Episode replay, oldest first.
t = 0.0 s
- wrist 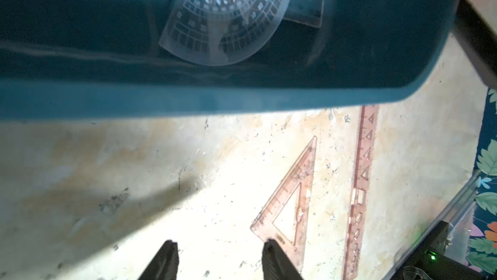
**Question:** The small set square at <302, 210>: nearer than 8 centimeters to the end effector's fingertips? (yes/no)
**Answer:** no

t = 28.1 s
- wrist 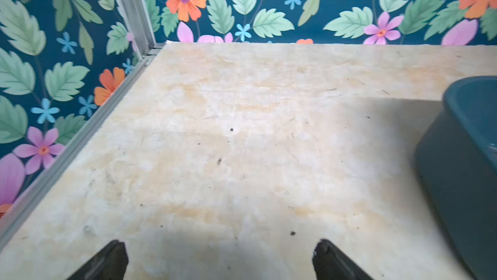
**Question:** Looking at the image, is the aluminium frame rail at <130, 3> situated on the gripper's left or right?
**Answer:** Should be left.

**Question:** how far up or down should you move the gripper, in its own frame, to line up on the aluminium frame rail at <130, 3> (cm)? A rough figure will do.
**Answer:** 13 centimeters up.

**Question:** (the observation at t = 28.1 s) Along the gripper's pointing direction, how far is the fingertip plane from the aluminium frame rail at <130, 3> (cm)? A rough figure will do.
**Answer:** That'd be 38 centimeters.

